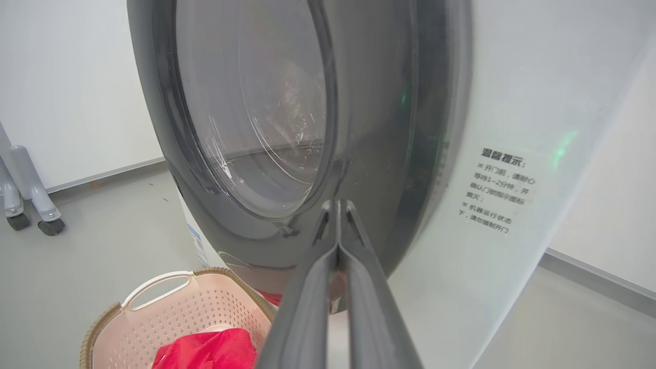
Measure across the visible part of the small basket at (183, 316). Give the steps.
Physical size ≈ 21.9 cm
Opposite edges: (89, 331), (268, 303)
Size in the image = √((268 − 89)² + (331 − 303)²) = 181 px
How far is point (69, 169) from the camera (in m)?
0.776
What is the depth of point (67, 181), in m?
0.783
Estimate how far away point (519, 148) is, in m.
0.121
